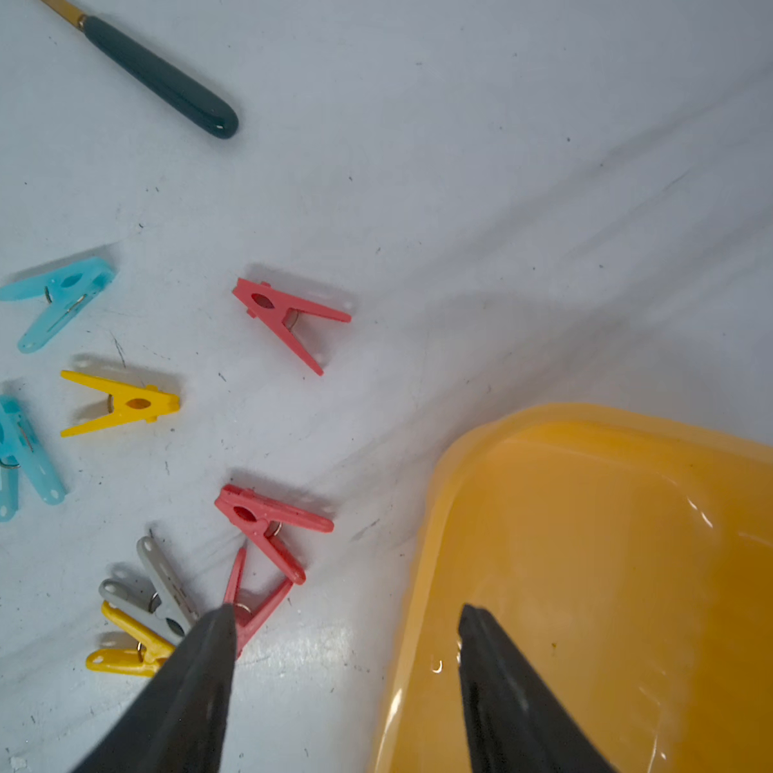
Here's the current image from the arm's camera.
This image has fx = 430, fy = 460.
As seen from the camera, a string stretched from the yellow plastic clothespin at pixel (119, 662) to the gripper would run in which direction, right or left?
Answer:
right
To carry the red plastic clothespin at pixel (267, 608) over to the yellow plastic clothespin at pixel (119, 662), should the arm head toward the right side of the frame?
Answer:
no
